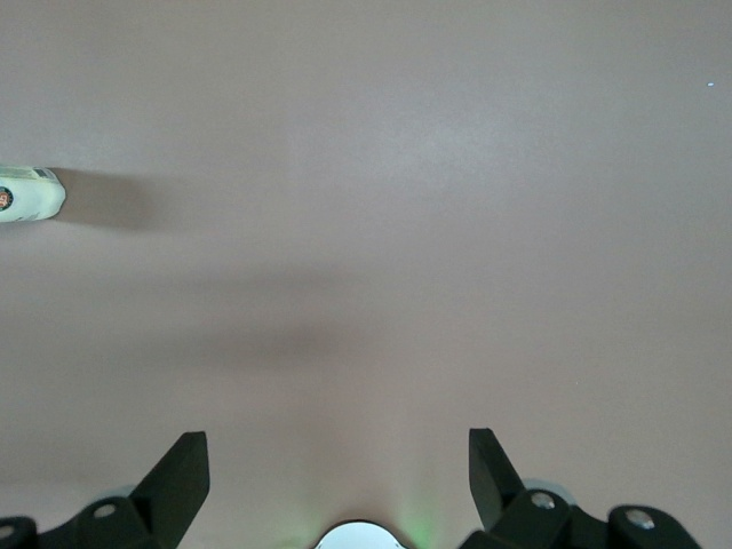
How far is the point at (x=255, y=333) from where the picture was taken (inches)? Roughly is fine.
About 26 in.
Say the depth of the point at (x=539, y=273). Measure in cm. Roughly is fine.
About 65 cm.
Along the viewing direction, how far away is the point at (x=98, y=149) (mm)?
About 610 mm.
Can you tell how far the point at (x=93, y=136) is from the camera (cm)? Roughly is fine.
About 61 cm.
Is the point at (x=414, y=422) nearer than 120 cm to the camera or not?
Yes.
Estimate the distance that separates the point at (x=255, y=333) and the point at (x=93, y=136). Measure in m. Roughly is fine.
About 0.35 m.
